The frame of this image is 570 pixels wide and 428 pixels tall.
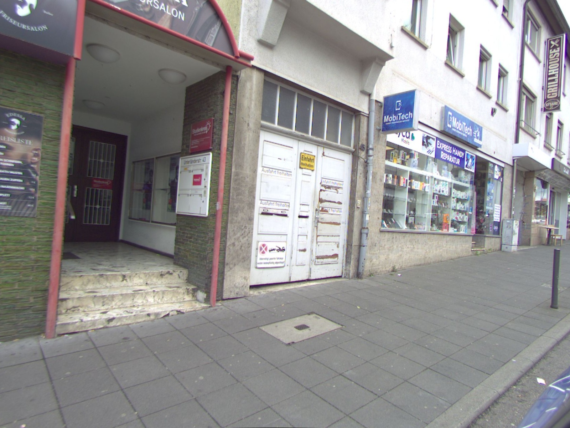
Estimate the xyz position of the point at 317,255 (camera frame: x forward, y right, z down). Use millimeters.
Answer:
(6211, 562, 700)

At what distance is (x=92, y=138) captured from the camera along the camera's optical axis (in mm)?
7482

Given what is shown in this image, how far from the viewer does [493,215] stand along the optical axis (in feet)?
40.7

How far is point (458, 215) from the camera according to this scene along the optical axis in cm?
981

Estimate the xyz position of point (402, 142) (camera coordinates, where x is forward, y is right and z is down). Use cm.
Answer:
(769, 252, -148)

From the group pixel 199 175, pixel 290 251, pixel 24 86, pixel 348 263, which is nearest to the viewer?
pixel 24 86

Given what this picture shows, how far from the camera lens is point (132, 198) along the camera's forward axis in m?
7.73

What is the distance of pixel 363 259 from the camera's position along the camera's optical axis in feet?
22.0

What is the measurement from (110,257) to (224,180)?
2.33m

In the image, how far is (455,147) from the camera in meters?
9.46

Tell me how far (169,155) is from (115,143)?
219 centimetres

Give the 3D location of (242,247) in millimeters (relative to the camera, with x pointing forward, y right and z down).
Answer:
(4933, -605, 449)

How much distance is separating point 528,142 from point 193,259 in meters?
12.5

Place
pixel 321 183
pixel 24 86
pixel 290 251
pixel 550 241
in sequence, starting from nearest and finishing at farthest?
1. pixel 24 86
2. pixel 290 251
3. pixel 321 183
4. pixel 550 241

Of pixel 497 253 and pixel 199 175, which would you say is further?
pixel 497 253

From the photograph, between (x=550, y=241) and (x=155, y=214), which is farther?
(x=550, y=241)

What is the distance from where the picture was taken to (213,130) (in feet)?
15.3

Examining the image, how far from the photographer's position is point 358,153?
21.7ft

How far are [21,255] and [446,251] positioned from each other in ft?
29.5

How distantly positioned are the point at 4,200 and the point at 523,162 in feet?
51.1

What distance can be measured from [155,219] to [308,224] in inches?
116

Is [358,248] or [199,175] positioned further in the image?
[358,248]

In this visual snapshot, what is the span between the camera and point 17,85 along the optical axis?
318cm
